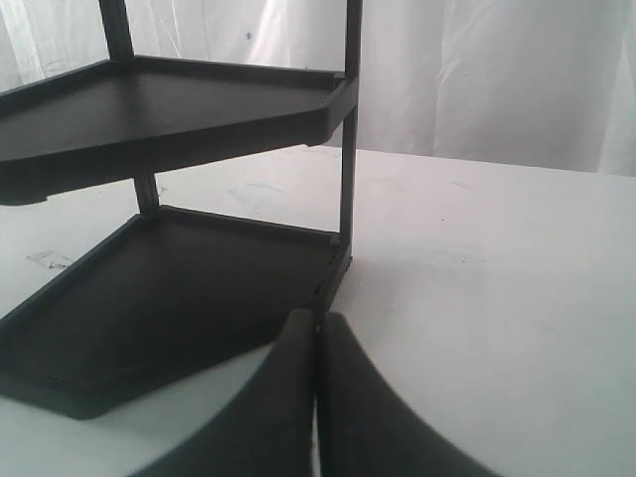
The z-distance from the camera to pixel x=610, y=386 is 0.34 meters.
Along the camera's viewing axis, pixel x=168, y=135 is 0.26 meters out.
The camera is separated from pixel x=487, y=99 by 0.65 meters.
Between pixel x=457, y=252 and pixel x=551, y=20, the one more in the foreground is pixel x=457, y=252.
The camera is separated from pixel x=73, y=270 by 0.43 meters.
